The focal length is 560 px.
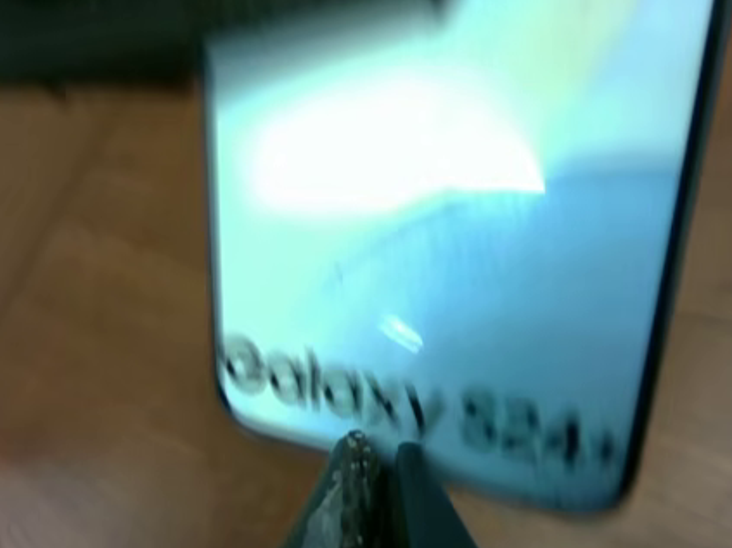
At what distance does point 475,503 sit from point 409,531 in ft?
1.268

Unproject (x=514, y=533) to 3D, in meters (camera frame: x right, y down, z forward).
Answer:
(0.106, 0.183, 0.394)

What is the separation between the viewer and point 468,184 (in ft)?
0.256

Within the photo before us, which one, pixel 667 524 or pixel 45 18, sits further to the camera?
pixel 667 524

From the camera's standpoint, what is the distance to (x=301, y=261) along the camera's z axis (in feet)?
0.303

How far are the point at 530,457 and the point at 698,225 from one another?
1.348 ft

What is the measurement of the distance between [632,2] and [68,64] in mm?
76

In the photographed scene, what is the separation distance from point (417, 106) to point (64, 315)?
2.478 feet

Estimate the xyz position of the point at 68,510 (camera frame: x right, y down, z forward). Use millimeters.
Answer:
(-305, 244, 592)

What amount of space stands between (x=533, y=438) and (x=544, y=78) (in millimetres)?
50

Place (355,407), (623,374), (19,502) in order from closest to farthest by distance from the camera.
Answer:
(623,374) < (355,407) < (19,502)

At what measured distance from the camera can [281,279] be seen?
95 mm

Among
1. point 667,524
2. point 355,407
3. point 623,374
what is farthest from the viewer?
point 667,524

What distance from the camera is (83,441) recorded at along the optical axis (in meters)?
0.621

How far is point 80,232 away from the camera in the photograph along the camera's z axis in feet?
2.567

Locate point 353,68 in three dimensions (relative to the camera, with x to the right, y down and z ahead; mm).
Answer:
(-2, -30, 80)

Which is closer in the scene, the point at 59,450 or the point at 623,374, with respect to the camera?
the point at 623,374

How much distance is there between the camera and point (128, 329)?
659mm

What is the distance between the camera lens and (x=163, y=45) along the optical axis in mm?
81

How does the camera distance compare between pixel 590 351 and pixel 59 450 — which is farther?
pixel 59 450

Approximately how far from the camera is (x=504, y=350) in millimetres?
80

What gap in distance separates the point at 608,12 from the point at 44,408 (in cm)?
75.1

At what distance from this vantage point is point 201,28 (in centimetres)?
7.8
